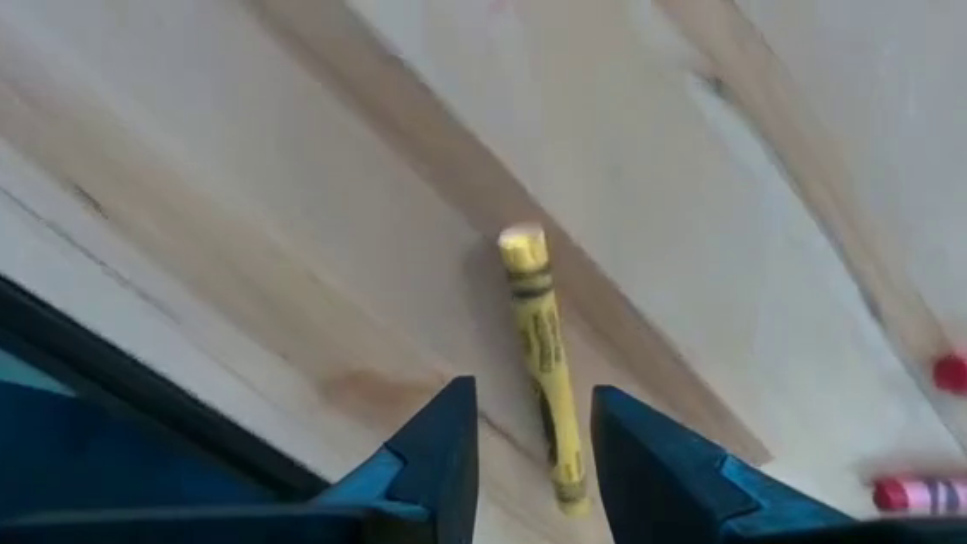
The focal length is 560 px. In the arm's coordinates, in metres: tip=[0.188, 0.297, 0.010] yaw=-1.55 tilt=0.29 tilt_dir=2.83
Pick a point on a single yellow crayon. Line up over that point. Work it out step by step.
Single yellow crayon: pixel (541, 364)
Spot straight below the gripper: (549, 365)
Error right in the picture ≈ -0.002 m
Error up in the picture ≈ -0.001 m
Picture right, in the arm's axes = (cos(yaw), sin(yaw)) = (cos(-1.55), sin(-1.55)) = (0.021, -1.000)
Picture up, in the arm's axes = (-sin(yaw), cos(yaw)) = (1.000, 0.021)
Move = error right × picture right + error up × picture up = -0.002 × (0.021, -1.000) + (-0.001) × (1.000, 0.021) = (-0.001, 0.002) m
Goal = tip + move = (0.188, 0.297) + (-0.001, 0.002) = (0.187, 0.299) m
Length of the move = √((-0.001)² + 0.002²) = 0.002 m
Lined up before the move (within 0.02 m)? 0.002 < 0.02, so yes
